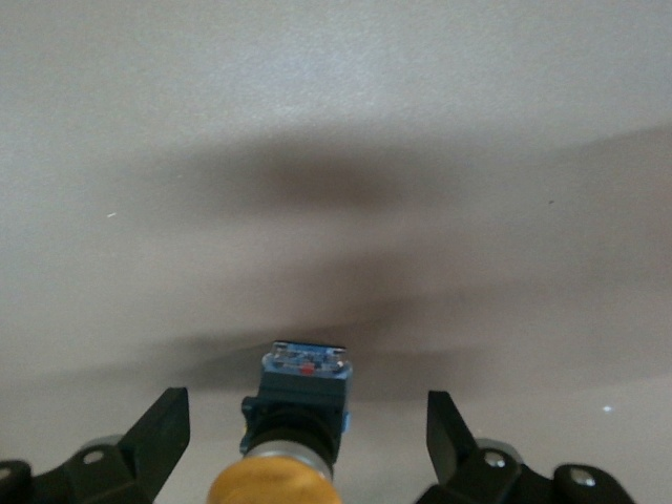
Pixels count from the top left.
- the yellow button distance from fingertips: 5.7 cm.
